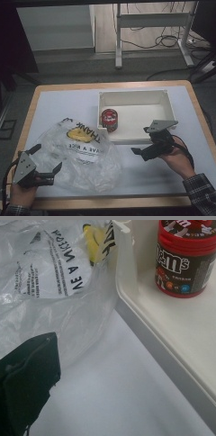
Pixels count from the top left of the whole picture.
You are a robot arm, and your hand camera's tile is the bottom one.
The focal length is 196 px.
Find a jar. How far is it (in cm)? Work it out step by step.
Position in the image: (186, 258)
Endpoints: (157, 256), (214, 259)
Apparent span = sqrt((214 - 157)^2 + (259 - 256)^2) = 57 px
True span: about 5.7 cm
Distance = focal length * true span / apparent span = 196 * 5.7 / 57 = 19.6 cm
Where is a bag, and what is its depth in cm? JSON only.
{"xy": [13, 287], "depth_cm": 23.9}
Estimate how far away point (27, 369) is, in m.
0.060
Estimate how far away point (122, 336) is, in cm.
20.1
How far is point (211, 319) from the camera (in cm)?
21.2
